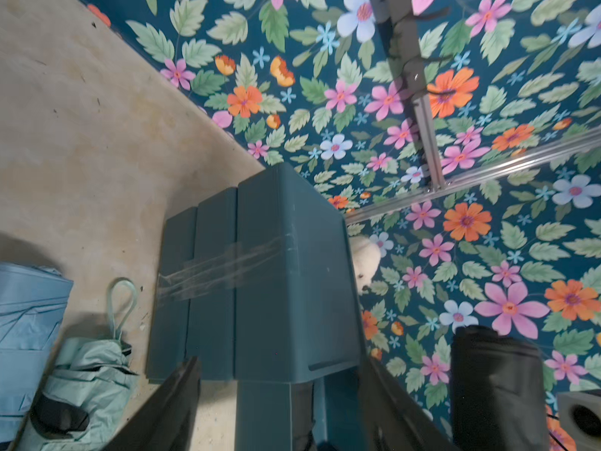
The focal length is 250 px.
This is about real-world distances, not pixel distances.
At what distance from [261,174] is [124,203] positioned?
8.00 inches

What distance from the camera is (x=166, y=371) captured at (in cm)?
27.8

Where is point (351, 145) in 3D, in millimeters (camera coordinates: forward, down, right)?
(690, -201, 134)

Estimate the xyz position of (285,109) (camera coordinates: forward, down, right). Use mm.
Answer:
(573, -246, -37)

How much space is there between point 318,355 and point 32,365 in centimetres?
24.3

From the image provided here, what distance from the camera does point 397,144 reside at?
701 mm

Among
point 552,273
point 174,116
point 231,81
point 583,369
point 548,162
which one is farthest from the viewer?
point 548,162

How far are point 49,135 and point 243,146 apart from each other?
0.409 meters

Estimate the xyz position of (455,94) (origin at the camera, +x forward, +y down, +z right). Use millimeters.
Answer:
(564, -263, 331)

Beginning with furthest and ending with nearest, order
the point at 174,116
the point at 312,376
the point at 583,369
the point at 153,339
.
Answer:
the point at 583,369 → the point at 174,116 → the point at 153,339 → the point at 312,376

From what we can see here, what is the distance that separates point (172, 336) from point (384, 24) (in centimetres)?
55.1

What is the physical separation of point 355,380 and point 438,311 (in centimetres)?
57.0

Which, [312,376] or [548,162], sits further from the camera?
[548,162]

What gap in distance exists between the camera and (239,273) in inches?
10.43

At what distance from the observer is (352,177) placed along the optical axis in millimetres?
812

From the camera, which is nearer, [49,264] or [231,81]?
[49,264]

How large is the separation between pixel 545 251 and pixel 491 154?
10.80 inches

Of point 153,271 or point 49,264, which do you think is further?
point 153,271

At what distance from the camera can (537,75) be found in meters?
0.542

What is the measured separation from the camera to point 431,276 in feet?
2.701

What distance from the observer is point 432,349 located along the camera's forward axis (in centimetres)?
76.6

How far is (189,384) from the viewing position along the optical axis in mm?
80

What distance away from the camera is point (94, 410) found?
210 millimetres
